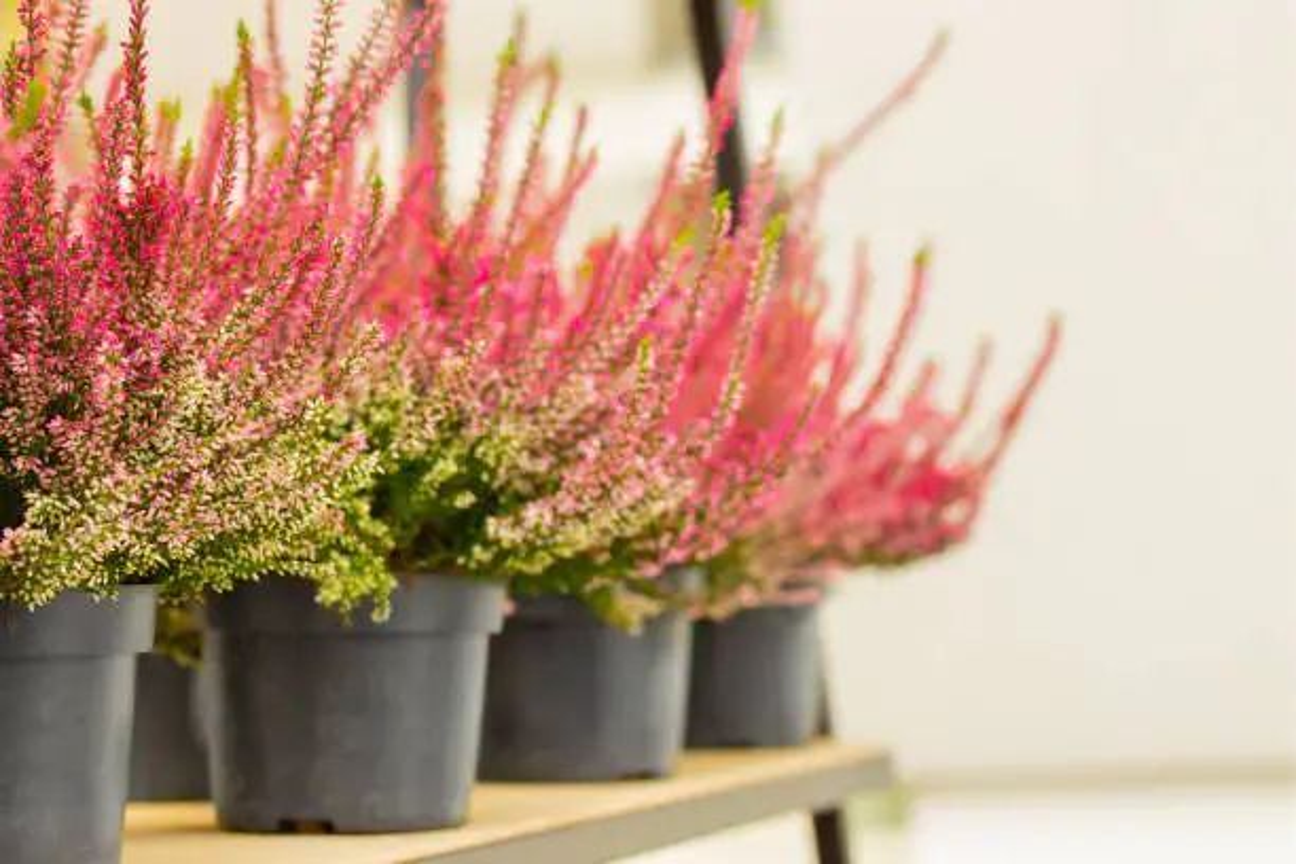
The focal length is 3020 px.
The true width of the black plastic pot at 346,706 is 0.11 meters.
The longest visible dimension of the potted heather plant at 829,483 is 0.39 meters.
